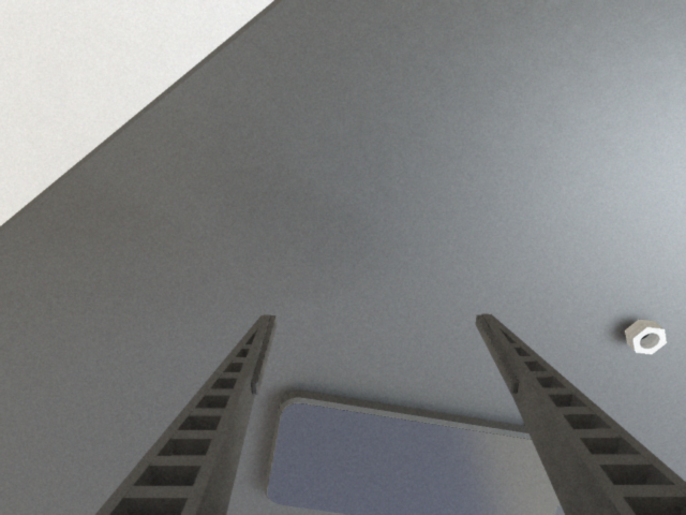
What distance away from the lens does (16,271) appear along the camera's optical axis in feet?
0.63

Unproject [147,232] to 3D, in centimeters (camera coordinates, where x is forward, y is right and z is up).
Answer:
(18.4, -7.9, 1.0)

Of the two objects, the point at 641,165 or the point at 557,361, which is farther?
the point at 557,361

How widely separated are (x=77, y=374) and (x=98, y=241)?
0.07 metres

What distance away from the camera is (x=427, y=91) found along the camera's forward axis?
0.16 metres

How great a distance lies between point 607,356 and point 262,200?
170 millimetres

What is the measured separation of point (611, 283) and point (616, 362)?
0.140ft

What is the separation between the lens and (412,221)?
181mm

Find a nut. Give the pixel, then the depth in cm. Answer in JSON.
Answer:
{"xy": [650, 340], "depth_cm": 20.1}

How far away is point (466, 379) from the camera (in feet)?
0.70

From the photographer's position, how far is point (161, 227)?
183 mm

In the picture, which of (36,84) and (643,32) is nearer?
(643,32)

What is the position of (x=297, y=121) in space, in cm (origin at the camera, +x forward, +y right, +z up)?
(16.5, -1.7, 4.9)

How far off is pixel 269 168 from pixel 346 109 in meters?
0.04

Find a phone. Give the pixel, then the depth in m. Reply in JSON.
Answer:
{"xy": [401, 460], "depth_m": 0.226}

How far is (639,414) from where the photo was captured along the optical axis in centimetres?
22.2

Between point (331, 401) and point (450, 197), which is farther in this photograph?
point (331, 401)

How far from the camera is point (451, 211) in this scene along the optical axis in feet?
0.59

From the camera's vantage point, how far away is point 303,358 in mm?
210
